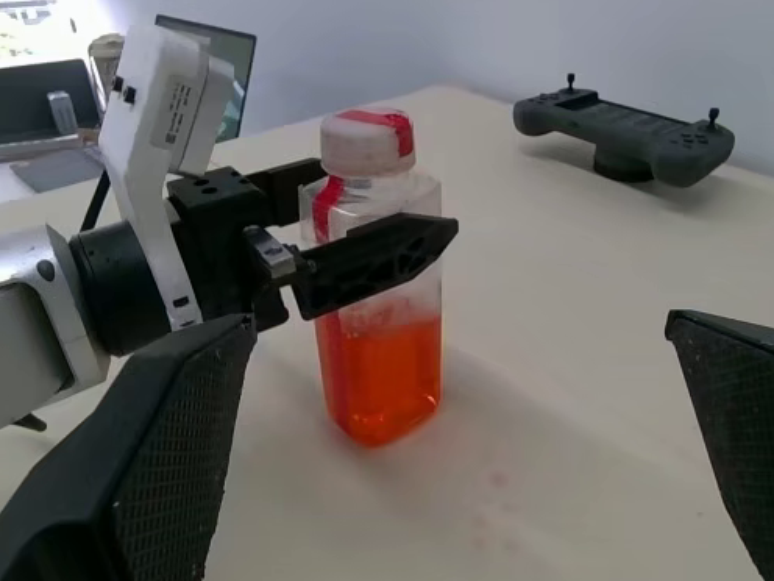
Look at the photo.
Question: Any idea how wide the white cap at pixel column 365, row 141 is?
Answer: 3.5 cm

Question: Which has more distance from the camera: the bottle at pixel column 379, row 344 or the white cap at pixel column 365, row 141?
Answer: The bottle

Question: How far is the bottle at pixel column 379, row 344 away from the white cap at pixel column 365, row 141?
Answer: 8.8 cm

